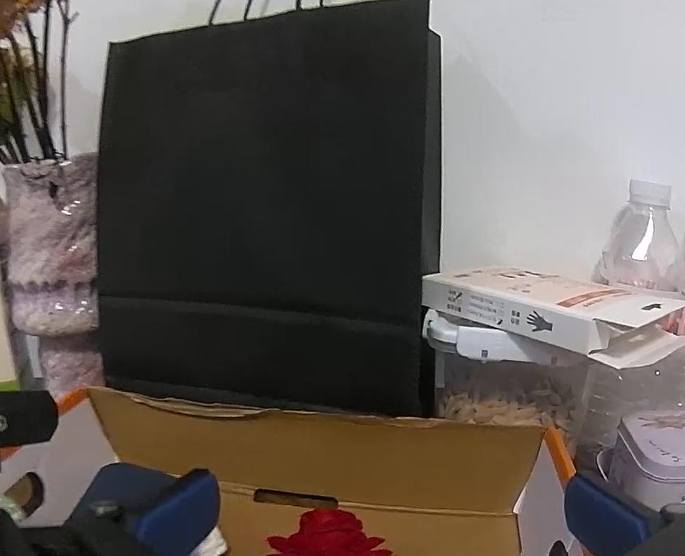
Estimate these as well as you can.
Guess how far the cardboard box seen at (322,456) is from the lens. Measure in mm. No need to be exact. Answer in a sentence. Relative to the camera, the cardboard box seen at (322,456) sits at a depth of 330 mm.
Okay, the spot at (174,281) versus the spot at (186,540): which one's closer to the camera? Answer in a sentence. In the depth comparison of the spot at (174,281) and the spot at (186,540), the closer one is the spot at (186,540).
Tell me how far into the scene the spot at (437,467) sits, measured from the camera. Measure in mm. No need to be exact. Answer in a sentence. From where the picture was taken, the spot at (437,467) is about 316 mm away.
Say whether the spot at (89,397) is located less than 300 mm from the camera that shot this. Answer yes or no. No.
